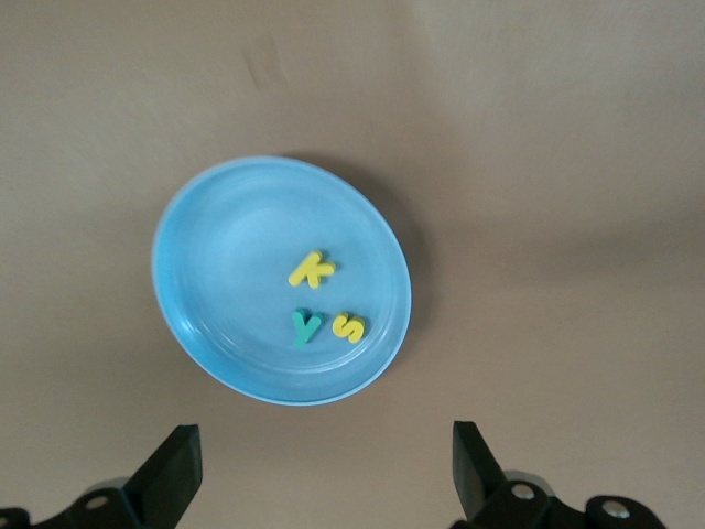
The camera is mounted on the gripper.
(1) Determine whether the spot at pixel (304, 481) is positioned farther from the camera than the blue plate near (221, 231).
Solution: yep
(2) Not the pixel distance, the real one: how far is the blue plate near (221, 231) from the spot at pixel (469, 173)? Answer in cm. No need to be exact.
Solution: Looks like 19 cm.
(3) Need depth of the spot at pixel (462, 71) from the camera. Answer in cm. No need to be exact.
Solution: It's about 27 cm away.
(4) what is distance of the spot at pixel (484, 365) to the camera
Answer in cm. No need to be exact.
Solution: I'd say 34 cm.
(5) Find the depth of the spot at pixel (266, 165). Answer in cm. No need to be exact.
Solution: I'd say 29 cm.
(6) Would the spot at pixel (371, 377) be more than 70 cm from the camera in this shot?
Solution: nope
